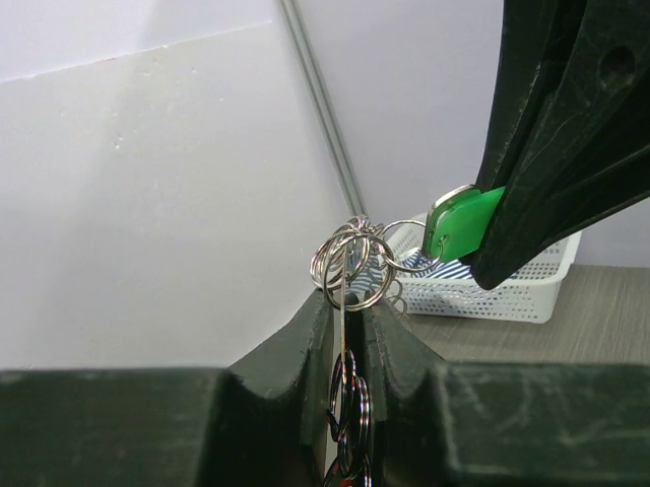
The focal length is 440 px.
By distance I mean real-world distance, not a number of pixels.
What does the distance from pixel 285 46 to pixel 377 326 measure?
92.5cm

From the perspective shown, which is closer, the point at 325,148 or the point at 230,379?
the point at 230,379

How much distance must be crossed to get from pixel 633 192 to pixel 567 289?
0.67m

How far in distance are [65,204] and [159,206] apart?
137 millimetres

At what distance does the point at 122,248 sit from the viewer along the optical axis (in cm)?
69.7

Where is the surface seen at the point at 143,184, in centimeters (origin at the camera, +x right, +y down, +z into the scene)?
(-28.8, -9.5, 71.8)

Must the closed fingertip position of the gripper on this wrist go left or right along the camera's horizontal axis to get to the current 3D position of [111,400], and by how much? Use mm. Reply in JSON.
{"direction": "left", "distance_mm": 23}

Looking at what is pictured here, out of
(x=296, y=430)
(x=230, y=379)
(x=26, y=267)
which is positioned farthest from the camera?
(x=26, y=267)

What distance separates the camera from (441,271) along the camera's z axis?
0.82 meters

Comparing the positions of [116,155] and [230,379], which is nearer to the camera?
[230,379]

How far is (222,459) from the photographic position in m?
0.04

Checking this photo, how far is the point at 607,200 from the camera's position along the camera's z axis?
0.452 feet

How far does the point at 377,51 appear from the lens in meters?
0.85

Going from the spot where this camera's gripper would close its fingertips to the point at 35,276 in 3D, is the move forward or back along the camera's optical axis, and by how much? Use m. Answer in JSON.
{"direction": "forward", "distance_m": 0.468}

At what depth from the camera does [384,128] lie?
929 mm

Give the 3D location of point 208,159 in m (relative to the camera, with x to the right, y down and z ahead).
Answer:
(-0.206, -0.150, 0.799)

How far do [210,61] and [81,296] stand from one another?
451 millimetres

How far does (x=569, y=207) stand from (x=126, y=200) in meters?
0.69

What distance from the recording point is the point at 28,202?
0.61 m

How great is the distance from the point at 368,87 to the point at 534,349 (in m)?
0.60

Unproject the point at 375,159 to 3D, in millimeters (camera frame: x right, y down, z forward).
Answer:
(115, -189, 987)

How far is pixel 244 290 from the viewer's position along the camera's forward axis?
862mm

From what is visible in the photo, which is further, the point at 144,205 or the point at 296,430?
the point at 144,205

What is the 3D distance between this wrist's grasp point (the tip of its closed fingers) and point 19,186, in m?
0.62

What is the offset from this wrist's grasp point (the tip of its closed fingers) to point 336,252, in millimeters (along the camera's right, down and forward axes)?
(-3, -16, -8)

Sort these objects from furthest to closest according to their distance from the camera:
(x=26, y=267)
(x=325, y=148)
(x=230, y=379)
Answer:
(x=325, y=148) > (x=26, y=267) > (x=230, y=379)

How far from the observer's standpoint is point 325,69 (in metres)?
0.94
